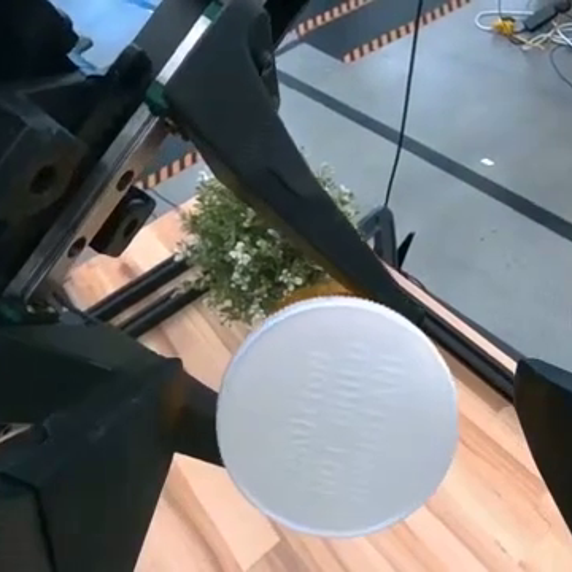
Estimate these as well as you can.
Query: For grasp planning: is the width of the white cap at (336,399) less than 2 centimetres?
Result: No.
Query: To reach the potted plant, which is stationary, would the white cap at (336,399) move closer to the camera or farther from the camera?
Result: Farther.
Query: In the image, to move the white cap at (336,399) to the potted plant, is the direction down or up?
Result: Up.
